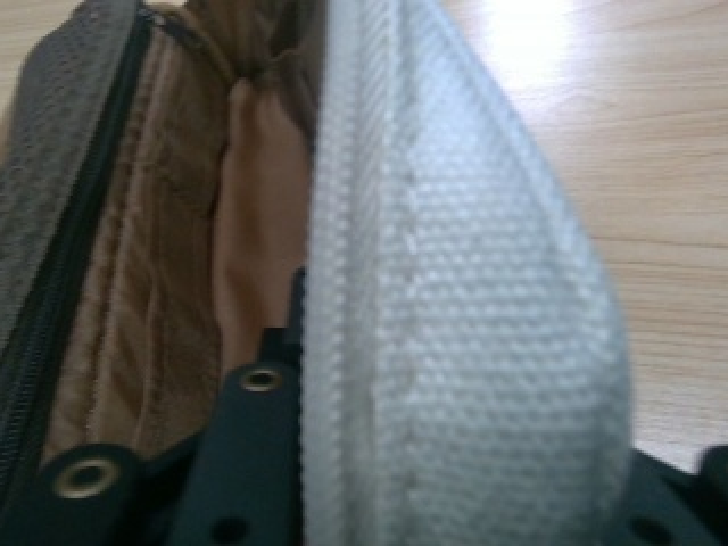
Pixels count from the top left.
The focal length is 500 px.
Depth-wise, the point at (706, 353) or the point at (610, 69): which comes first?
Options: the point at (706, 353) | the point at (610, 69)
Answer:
the point at (706, 353)
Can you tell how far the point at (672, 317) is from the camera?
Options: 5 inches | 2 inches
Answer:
5 inches
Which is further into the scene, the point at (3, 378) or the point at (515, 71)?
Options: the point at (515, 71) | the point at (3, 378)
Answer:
the point at (515, 71)
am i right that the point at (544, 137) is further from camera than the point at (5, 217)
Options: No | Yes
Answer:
Yes
